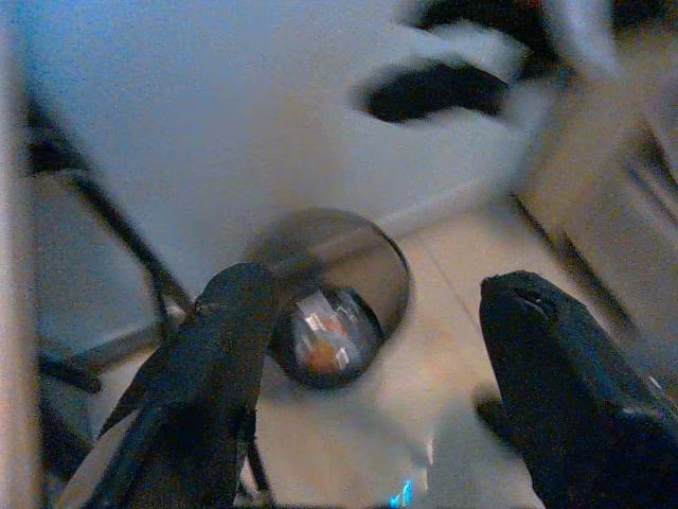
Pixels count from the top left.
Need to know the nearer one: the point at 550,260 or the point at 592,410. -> point at 592,410
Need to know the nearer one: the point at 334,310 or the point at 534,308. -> point at 534,308
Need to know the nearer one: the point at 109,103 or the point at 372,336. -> point at 109,103
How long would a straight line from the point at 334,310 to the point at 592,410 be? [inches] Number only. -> 30.6
